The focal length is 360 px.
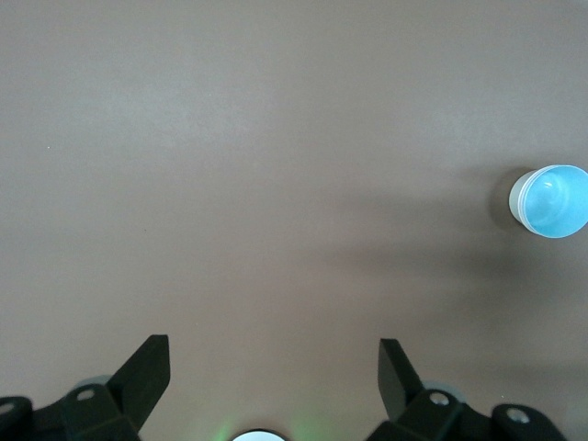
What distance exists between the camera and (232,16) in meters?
0.56

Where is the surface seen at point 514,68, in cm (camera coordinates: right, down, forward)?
(36.0, -25.8, 58.3)

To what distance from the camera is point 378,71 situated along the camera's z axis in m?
0.58

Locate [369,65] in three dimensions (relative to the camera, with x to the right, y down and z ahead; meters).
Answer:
(0.119, -0.259, 0.579)

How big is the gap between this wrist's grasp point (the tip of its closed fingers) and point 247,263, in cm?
47.8

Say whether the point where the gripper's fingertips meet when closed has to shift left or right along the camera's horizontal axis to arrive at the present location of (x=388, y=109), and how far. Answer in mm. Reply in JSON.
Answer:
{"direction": "right", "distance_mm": 163}

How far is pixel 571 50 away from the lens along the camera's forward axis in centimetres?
57.9

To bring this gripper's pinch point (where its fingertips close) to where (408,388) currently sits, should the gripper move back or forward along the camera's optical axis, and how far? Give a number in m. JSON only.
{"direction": "back", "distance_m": 0.050}

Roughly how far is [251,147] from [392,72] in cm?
26.4

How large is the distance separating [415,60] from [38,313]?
0.80 meters

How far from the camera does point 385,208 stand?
0.62 meters

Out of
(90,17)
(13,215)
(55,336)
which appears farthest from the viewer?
(55,336)

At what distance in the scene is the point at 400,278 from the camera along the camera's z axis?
64.5cm

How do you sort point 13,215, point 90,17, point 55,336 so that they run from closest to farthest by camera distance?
point 90,17 → point 13,215 → point 55,336

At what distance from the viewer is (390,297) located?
25.64 inches

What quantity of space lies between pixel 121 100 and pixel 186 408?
0.58 metres

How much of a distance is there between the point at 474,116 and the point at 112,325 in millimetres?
742

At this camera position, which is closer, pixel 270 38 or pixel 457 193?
pixel 270 38

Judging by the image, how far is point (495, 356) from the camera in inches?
26.54

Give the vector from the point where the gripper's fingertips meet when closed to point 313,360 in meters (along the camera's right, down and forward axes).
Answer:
(0.042, 0.195, 0.508)

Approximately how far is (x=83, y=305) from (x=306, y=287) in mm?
409

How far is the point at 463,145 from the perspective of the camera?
1.984 ft

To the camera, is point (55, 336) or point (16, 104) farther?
point (55, 336)

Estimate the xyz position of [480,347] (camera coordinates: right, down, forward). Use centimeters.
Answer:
(34.8, 23.4, 67.1)

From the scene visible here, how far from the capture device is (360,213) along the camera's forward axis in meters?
0.62

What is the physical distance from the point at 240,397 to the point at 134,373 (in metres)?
0.63

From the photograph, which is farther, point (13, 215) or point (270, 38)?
point (13, 215)
